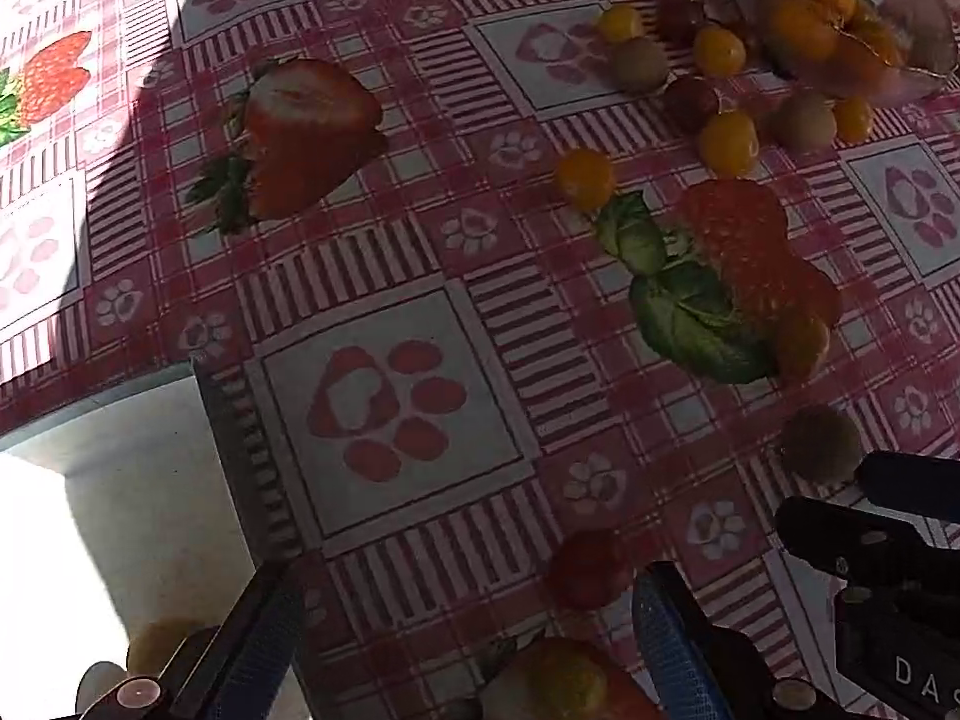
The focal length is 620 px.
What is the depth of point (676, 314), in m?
0.196
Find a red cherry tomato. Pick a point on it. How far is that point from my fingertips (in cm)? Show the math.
Where the fingertips would meet: at (465, 571), depth ≈ 13.1 cm
Red cherry tomato: at (586, 574), depth ≈ 17.2 cm
Forward = object depth − fingertip depth = 17.2 − 13.1 = 4.1 cm
Right of the fingertips ≈ 3.5 cm
Down from the fingertips ≈ 1.3 cm
Distance = √(forward² + right² + down²) = √(4.1² + 3.5² + 1.3²) = 5.5 cm
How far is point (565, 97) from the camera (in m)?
0.223
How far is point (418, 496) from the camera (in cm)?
17.8
